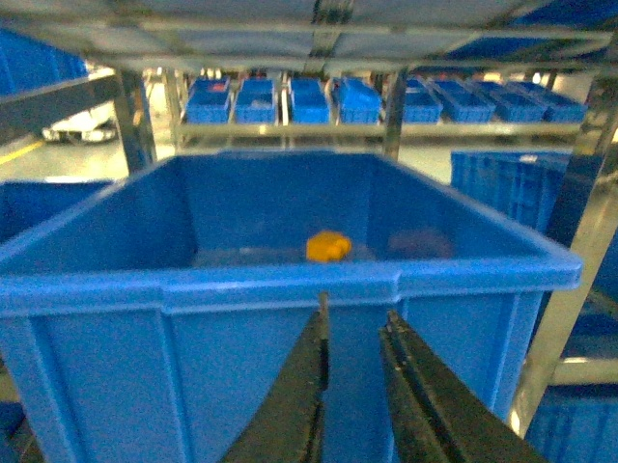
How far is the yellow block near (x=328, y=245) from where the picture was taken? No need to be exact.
63 cm
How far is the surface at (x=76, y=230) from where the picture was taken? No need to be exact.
30 cm
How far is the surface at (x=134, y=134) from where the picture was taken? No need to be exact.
97 cm
